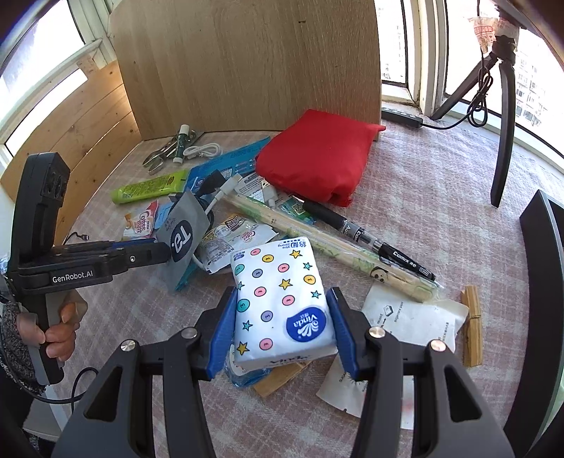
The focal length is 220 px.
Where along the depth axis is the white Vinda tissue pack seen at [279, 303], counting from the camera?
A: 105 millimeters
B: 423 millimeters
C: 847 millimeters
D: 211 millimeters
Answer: A
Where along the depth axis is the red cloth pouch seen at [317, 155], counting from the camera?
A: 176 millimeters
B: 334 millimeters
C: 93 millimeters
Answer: A
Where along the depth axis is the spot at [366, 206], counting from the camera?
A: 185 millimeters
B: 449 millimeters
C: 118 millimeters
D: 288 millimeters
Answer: A
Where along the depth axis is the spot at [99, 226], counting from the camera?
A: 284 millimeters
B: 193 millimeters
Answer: A
